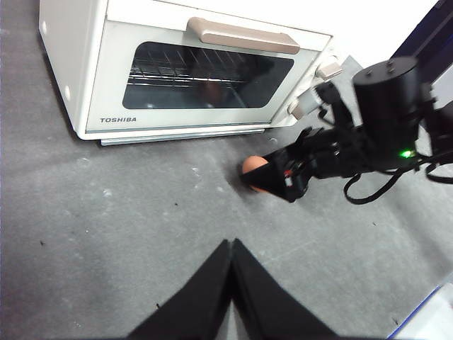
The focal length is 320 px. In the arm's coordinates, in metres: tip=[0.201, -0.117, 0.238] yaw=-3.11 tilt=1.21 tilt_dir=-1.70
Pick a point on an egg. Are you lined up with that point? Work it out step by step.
Egg: pixel (253, 163)
Spot straight below the gripper: below the picture
Offset right in the picture ≈ 0.105 m
Offset up in the picture ≈ 0.278 m
Picture right, in the arm's axes = (cos(yaw), sin(yaw)) = (cos(-3.11), sin(-3.11)) = (-1.000, -0.032)
Picture up, in the arm's axes = (-sin(yaw), cos(yaw)) = (0.032, -1.000)
Move = offset right × picture right + offset up × picture up = 0.105 × (-1.000, -0.032) + 0.278 × (0.032, -1.000) = (-0.096, -0.281) m
New position = tip + move = (0.201, -0.117) + (-0.096, -0.281) = (0.105, -0.398) m
Distance to move = √((-0.096)² + (-0.281)²) = 0.297 m
Lined up (within 0.02 m)? 0.297 ≥ 0.02, so no
